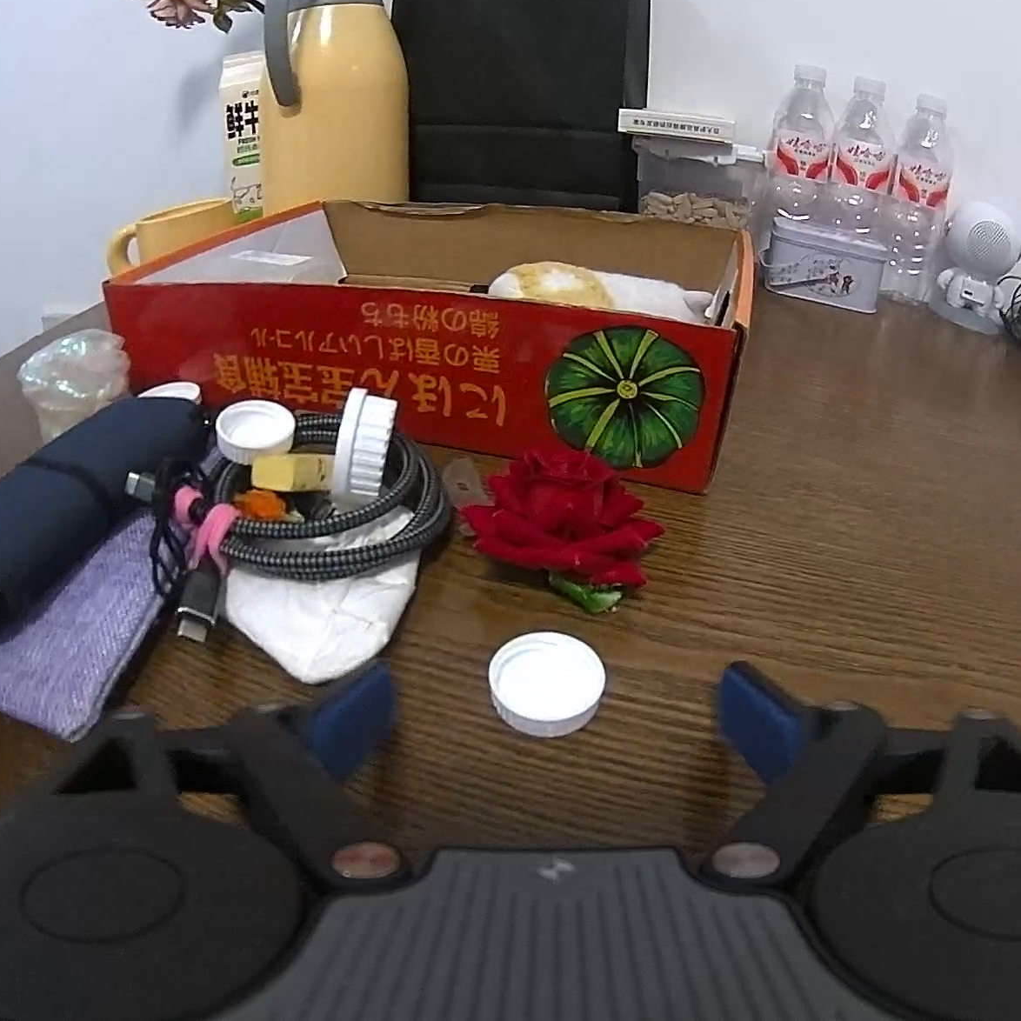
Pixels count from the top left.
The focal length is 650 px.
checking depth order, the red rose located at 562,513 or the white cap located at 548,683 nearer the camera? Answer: white cap
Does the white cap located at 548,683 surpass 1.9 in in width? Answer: No
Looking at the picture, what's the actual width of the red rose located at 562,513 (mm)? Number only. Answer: 54
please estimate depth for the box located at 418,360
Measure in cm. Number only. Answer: 24.9
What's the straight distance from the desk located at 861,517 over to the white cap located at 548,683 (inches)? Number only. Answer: 6.3
